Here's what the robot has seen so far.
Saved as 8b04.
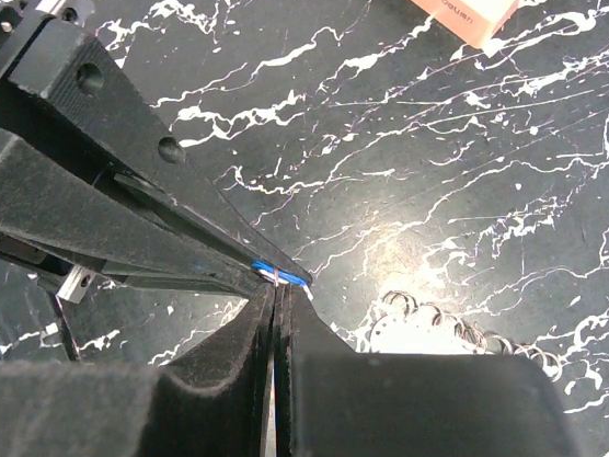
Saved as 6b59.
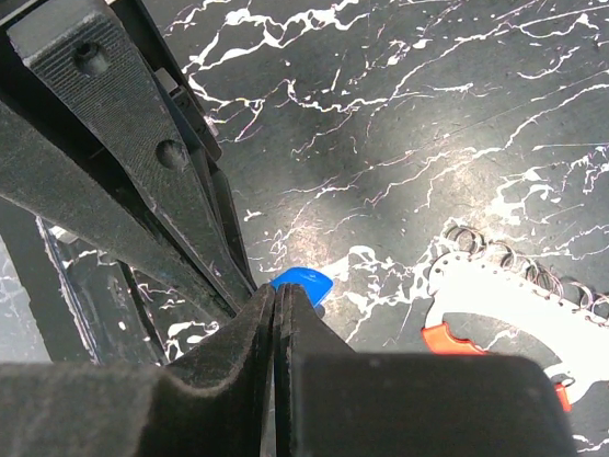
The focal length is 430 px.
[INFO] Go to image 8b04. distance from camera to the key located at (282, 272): 16.7cm.
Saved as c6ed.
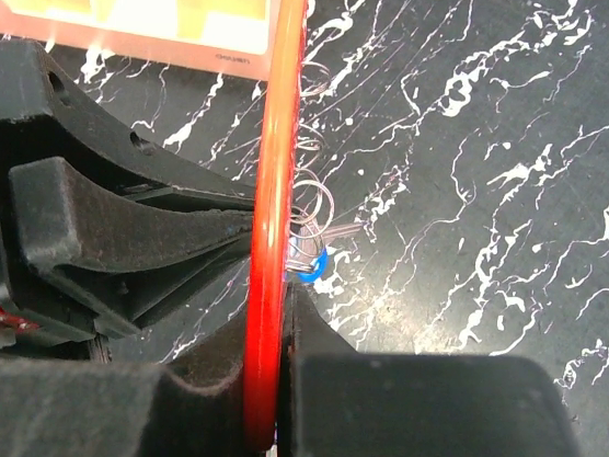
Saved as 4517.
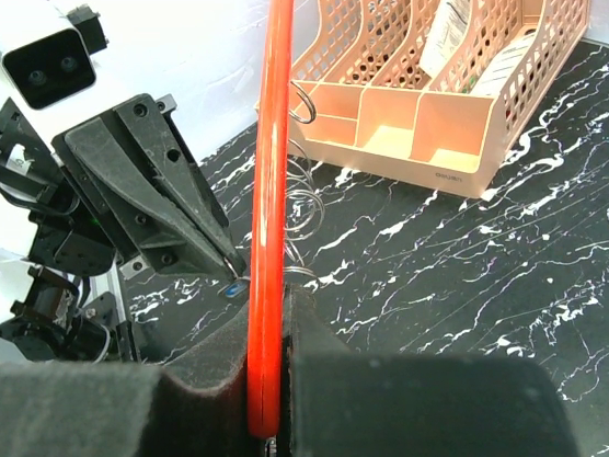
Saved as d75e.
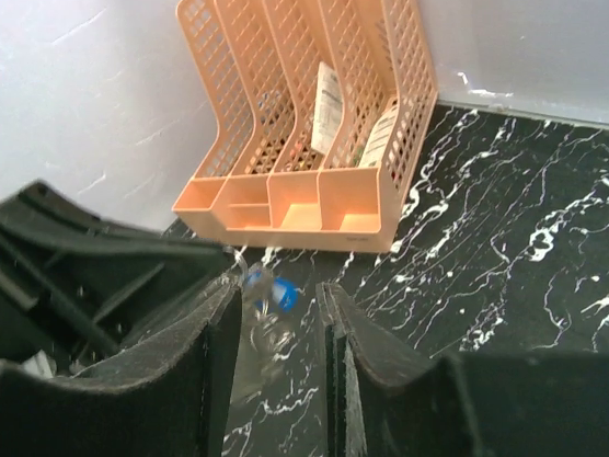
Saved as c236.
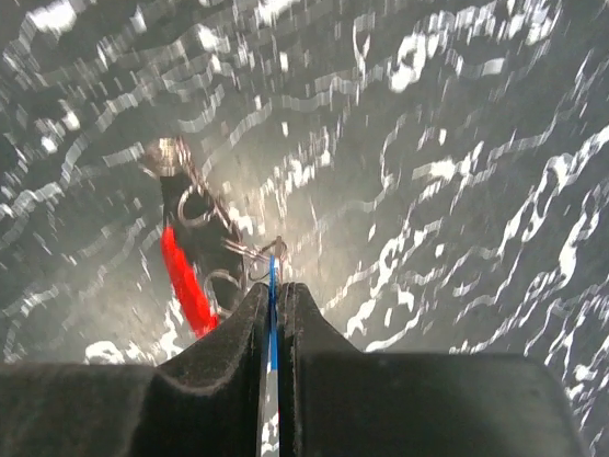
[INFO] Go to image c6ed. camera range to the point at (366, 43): 40.5cm.
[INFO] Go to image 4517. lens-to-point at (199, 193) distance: 24.0cm.
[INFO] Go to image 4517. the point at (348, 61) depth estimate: 64.5cm.
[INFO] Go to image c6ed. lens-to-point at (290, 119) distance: 9.1cm.
